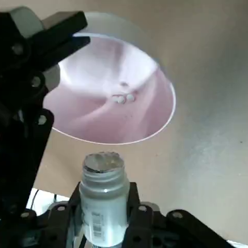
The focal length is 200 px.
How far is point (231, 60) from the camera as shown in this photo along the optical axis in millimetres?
259

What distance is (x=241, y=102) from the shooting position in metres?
0.29

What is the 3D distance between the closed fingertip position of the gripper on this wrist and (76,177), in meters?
0.34

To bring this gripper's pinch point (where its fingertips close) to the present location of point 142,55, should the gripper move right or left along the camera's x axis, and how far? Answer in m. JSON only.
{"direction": "right", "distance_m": 0.029}

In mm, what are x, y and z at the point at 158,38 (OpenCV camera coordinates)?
(45, -110, 261)

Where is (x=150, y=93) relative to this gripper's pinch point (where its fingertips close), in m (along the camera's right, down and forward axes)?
(0.039, -0.083, 0.045)

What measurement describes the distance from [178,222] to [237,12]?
0.789 feet

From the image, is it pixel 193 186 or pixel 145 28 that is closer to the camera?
pixel 145 28

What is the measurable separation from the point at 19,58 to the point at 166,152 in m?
0.32

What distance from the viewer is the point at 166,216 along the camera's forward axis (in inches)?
4.14

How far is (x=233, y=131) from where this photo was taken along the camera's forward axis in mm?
318

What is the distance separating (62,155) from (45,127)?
345mm

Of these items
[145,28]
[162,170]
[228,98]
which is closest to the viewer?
[145,28]

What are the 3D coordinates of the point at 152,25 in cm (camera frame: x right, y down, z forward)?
(3.5, -12.4, 25.3)

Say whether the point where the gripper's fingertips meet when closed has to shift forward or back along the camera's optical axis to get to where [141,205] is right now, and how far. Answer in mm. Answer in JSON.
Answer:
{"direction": "back", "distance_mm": 45}

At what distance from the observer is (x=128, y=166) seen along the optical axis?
412mm

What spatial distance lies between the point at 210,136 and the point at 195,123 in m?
0.04

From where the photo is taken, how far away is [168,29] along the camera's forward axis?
25.2 centimetres

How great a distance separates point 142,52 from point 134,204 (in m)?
0.09

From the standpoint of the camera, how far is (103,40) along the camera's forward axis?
0.584 feet

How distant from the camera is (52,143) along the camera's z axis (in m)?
0.42

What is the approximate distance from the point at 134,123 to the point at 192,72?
12.3 centimetres

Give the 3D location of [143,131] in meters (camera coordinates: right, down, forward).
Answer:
(0.020, 0.008, 0.210)

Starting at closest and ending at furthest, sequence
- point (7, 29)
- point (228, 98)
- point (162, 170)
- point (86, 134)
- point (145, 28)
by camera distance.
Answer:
point (7, 29)
point (86, 134)
point (145, 28)
point (228, 98)
point (162, 170)

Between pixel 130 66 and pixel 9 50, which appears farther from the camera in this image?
pixel 130 66

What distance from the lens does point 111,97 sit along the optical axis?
0.23 m

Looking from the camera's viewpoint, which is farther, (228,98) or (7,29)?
(228,98)
